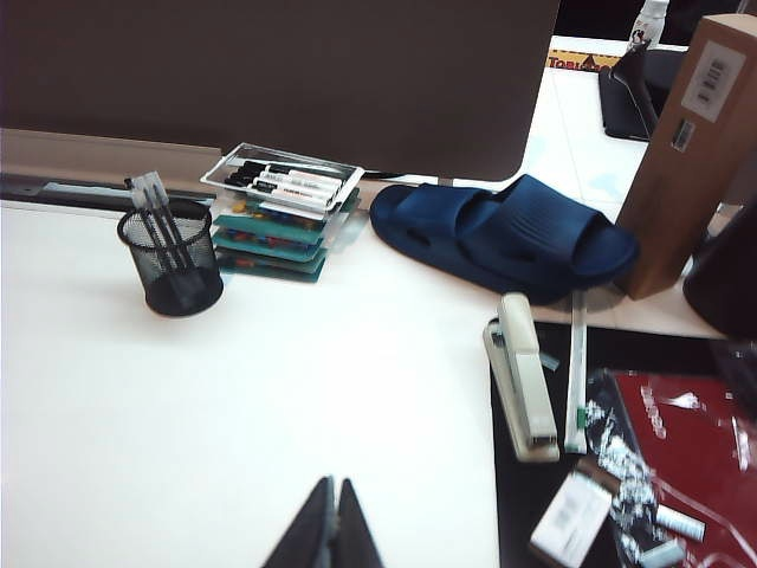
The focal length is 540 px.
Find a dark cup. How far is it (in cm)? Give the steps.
Location: (178, 269)
Opposite edges: (162, 216), (186, 315)
Size in pixels = sqrt((186 - 162)^2 + (315 - 216)^2) = 102 px
Actual size: about 10.8 cm
Depth = focal length * actual size / size in pixels = 540 * 10.8 / 102 = 57.2 cm
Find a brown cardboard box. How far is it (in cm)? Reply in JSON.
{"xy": [705, 133], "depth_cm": 49.8}
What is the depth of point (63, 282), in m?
0.621
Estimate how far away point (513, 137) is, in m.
0.714
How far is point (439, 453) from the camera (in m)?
0.474
